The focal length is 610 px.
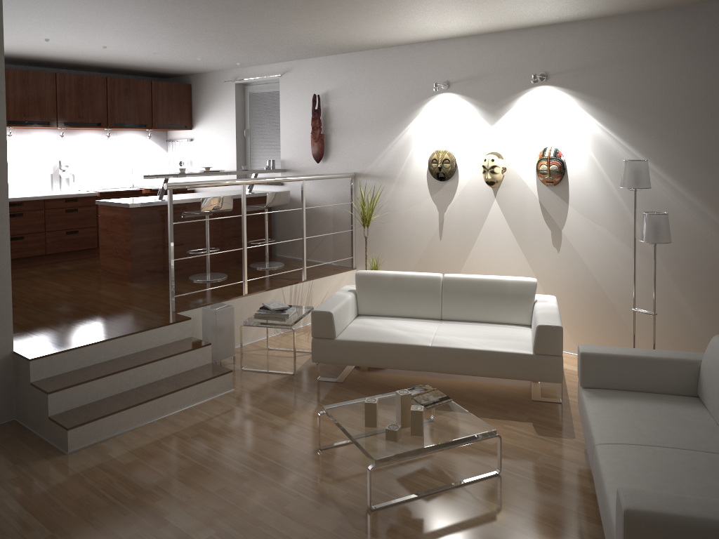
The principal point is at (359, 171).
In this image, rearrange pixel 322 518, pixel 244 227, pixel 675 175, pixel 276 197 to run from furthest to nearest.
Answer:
pixel 276 197 > pixel 244 227 > pixel 675 175 > pixel 322 518

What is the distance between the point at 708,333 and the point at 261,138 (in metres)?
5.33

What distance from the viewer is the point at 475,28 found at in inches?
211

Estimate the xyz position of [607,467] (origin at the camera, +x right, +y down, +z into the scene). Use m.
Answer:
(1.07, 1.28, 2.65)

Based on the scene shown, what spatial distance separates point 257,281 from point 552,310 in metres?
2.91

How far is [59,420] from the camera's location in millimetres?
3687

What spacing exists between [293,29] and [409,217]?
7.24ft

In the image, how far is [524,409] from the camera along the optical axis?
413cm

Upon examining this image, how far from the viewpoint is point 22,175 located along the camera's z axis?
24.1ft

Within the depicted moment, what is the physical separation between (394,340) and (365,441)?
1263mm

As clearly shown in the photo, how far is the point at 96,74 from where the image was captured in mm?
8169

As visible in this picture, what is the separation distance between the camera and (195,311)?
514cm

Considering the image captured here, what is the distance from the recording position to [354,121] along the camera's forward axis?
667cm

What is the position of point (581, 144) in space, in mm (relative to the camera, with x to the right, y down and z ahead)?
(1844, -218, 5103)

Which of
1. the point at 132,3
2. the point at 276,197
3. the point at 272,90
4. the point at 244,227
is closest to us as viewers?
the point at 132,3

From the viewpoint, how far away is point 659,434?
2.91 m

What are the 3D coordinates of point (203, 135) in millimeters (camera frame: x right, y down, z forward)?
(-2129, -494, 8416)

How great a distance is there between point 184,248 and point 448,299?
10.0ft

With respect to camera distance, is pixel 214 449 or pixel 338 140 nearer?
pixel 214 449

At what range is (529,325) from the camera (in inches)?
186

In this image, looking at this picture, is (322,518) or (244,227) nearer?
(322,518)

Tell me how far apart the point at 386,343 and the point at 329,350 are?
431 millimetres

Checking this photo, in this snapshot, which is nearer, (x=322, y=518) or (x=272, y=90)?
(x=322, y=518)
